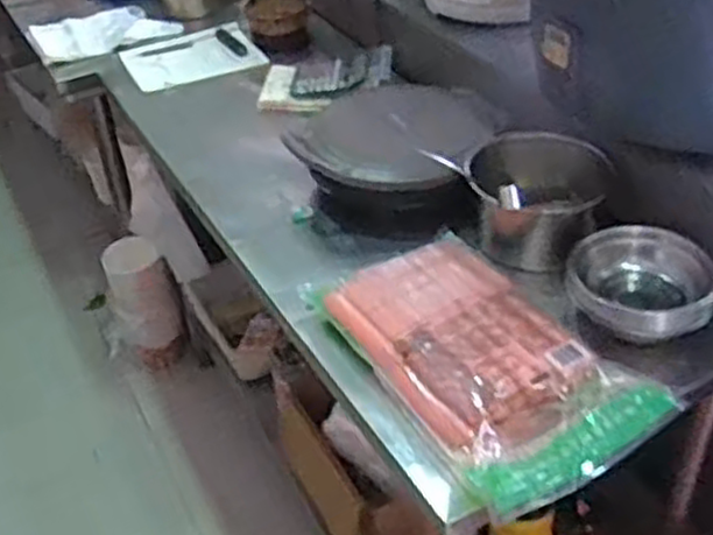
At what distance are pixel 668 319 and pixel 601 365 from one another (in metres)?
0.115

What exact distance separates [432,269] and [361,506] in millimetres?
445

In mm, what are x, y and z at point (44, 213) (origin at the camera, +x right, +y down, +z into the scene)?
(-952, -165, 2561)

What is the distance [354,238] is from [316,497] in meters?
0.476

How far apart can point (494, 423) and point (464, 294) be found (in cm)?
17.0

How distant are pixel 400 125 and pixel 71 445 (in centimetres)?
107.0

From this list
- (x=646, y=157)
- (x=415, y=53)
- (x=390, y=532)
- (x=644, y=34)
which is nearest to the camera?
(x=644, y=34)

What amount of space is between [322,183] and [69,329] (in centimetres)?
106.6

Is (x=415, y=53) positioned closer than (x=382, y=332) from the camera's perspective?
No

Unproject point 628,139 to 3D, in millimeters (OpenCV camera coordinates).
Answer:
(341, -161, 1052)

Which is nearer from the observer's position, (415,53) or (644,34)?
(644,34)

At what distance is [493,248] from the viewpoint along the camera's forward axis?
1106mm

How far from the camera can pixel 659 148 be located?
1021 millimetres

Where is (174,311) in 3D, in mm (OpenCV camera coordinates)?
(-386, 92, 1791)

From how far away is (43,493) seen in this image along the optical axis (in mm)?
1719

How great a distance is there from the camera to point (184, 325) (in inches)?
71.64

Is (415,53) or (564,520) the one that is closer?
(564,520)

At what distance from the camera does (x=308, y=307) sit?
40.46 inches

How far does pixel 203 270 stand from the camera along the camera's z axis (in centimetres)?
167.3

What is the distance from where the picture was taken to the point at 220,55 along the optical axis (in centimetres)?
156.5

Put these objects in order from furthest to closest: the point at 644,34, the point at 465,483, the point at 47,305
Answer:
the point at 47,305 → the point at 644,34 → the point at 465,483

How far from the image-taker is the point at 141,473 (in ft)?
5.715

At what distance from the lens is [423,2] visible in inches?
55.35
